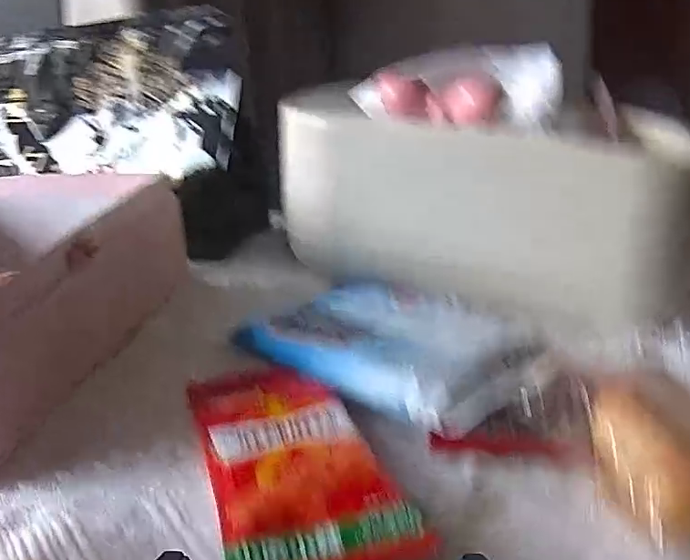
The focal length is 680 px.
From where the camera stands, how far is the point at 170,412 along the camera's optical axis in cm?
28.2

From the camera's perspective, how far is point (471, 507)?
22.7 centimetres

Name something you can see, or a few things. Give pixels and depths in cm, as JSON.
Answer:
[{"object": "red-orange packet", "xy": [303, 483], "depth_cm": 21.3}]

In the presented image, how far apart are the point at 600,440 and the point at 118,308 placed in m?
0.23

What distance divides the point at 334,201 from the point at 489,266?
3.53 inches

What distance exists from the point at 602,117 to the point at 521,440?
224mm

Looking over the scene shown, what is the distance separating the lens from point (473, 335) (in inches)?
11.13

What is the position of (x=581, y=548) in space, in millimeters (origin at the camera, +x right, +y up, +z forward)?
(81, -88, 207)

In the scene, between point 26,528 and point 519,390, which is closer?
point 26,528

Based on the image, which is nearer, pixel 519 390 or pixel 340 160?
pixel 519 390

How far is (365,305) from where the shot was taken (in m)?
0.33

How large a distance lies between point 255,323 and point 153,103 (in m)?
0.19

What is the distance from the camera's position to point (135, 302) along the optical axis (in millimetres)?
345

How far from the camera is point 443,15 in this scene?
0.77m

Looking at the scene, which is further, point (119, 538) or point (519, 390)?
point (519, 390)

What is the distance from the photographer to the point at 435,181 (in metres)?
0.34

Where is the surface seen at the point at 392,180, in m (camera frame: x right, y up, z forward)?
(0.024, 0.051, 0.348)

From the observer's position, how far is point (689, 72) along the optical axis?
99.6 centimetres
